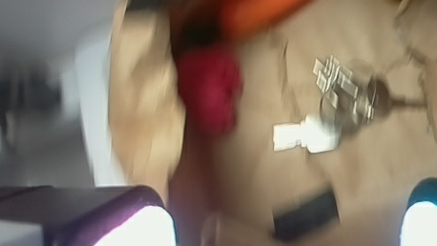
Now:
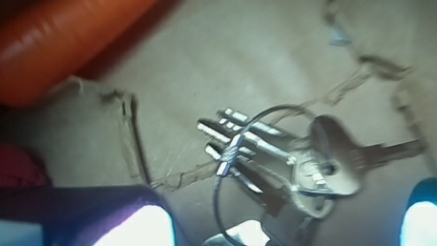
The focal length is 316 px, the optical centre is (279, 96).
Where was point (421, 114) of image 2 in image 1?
[432, 88]
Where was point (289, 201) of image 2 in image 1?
[350, 111]
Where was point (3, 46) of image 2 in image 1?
[238, 6]
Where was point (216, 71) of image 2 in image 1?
[328, 38]
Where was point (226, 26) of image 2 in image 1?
[339, 15]
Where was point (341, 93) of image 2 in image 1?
[391, 66]
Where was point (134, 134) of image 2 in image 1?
[283, 60]
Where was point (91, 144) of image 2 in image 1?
[262, 60]
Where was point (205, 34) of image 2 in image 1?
[327, 17]
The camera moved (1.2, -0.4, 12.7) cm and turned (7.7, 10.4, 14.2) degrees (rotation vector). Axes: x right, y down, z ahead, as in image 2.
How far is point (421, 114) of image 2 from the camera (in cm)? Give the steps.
Same point in image 1: (432, 88)
Lens distortion: small
Corrected for the turn = (432, 88) rotated by (-7.7, -10.4, -14.2) degrees = (366, 101)
Disparity in x = 366 - 421 = -55 px
Pixels from centre = 366 - 279 = 87 px
Depth = (focal length × move right - pixels from centre × move ahead) / disparity = (316 × 1.2 - 87 × 12.7) / (-55) = (379.2 - 1104.9) / (-55) = -725.7 / (-55) = 13.2 cm
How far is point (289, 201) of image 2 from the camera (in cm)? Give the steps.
Same point in image 1: (350, 111)
Lens distortion: small
Corrected for the turn = (350, 111) rotated by (-7.7, -10.4, -14.2) degrees = (299, 142)
Disparity in y = 142 - 201 = -59 px
Pixels from centre = 142 - 96 = 46 px
Depth = (focal length × move down - pixels from centre × move ahead) / disparity = (316 × (-0.4) - 46 × 12.7) / (-59) = (-126.4 - 584.2) / (-59) = -710.6 / (-59) = 12.0 cm
